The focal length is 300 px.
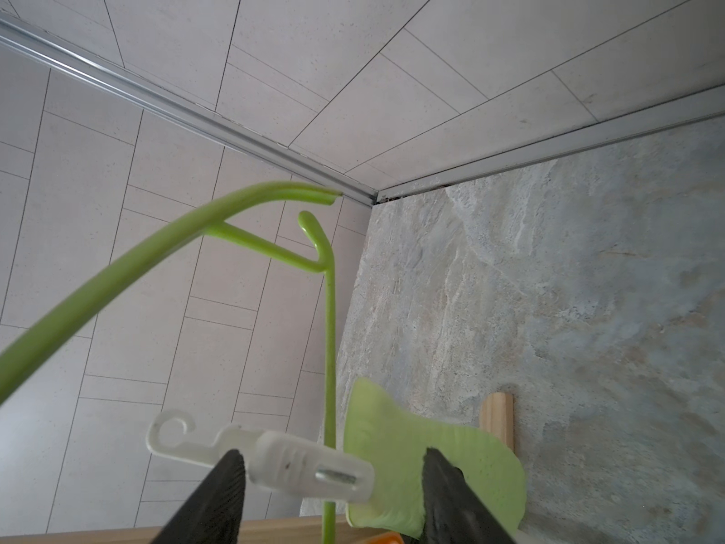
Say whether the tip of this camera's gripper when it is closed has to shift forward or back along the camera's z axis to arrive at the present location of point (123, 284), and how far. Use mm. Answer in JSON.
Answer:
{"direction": "back", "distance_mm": 20}

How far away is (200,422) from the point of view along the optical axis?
1.822 feet

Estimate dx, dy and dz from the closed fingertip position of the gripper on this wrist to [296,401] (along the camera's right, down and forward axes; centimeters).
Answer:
(-14.0, 21.6, 56.3)

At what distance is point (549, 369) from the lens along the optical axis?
1.012 feet

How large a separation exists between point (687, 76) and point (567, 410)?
267mm

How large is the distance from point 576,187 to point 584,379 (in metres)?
0.173

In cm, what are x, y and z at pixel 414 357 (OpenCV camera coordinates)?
(7.3, 12.0, 45.6)

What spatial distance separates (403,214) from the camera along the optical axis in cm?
56.4

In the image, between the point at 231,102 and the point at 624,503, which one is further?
the point at 231,102

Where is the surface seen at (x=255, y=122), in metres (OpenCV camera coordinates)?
(-0.184, -0.234, 0.509)

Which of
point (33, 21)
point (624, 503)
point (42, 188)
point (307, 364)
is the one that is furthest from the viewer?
point (307, 364)

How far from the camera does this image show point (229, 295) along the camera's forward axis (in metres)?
0.569

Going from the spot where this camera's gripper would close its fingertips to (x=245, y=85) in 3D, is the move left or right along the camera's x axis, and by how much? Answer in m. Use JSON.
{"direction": "left", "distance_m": 0.154}

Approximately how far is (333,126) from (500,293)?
1.059ft

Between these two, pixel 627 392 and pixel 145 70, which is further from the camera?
pixel 145 70

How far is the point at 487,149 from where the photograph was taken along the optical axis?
1.428 ft

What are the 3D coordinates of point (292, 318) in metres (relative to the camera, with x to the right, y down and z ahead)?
(-0.154, 0.095, 0.636)

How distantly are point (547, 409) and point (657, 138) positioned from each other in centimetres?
23.5

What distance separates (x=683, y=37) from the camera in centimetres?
25.4

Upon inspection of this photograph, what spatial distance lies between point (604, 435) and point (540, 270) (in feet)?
0.478

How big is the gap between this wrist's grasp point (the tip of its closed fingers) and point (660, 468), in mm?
271

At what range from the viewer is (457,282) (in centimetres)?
42.6

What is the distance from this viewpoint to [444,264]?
452 millimetres

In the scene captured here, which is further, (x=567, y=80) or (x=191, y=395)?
(x=191, y=395)

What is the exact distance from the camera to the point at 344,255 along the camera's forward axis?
67.8 centimetres

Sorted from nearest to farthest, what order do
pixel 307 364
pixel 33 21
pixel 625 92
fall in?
pixel 625 92 → pixel 33 21 → pixel 307 364

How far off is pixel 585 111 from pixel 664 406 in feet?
0.837
